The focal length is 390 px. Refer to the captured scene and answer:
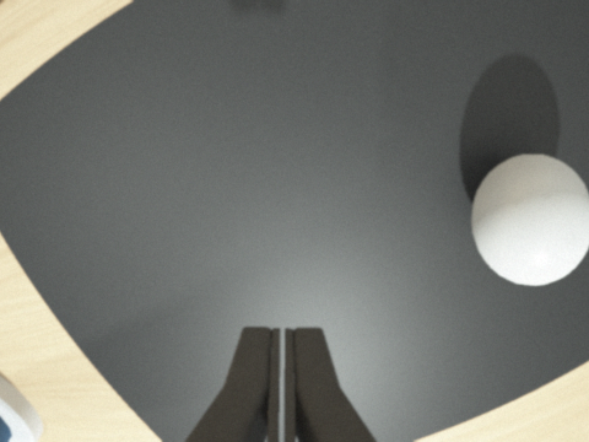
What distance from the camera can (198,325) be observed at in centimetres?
20.3

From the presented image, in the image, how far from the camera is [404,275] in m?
0.191

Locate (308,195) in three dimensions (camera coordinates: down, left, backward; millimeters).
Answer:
(-11, -6, -175)

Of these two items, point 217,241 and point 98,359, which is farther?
point 98,359

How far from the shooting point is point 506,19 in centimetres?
14.3

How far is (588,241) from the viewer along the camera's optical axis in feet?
0.414

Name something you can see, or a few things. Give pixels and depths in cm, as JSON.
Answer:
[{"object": "ball", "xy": [533, 219], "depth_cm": 12.6}]

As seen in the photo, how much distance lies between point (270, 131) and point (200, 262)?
73 millimetres

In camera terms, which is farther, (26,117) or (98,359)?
(98,359)

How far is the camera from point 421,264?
0.620ft

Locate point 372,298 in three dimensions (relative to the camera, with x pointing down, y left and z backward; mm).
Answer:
(40, -40, -196)

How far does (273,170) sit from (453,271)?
106 millimetres

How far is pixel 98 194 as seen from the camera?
174 millimetres

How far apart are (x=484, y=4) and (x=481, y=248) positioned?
0.108 meters

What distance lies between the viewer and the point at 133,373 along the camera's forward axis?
0.219 meters

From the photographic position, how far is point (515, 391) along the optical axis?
0.230 meters

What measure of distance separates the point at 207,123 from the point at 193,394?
0.166 metres
